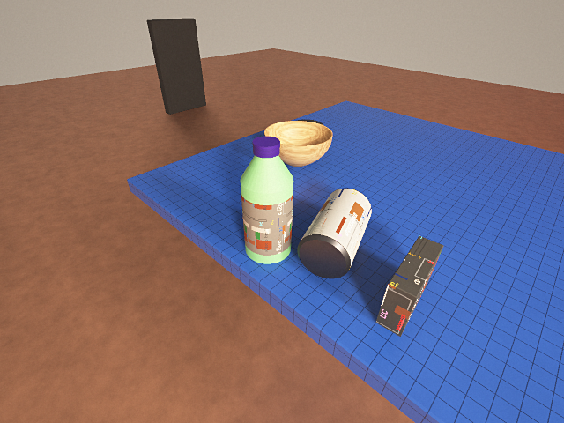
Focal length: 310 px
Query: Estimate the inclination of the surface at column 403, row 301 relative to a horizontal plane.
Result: 90°
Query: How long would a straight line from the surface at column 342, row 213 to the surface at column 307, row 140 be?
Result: 331 mm
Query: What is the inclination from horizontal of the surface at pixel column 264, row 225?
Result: 90°
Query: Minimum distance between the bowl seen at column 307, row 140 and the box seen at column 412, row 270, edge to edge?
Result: 272 mm
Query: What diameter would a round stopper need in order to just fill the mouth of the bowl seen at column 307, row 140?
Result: 132 mm
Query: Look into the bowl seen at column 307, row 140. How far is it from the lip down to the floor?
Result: 60 mm
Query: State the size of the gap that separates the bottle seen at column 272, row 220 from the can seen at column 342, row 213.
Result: 19 mm
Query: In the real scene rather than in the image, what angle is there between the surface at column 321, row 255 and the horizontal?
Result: 90°
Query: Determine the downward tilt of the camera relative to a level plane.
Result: 36°
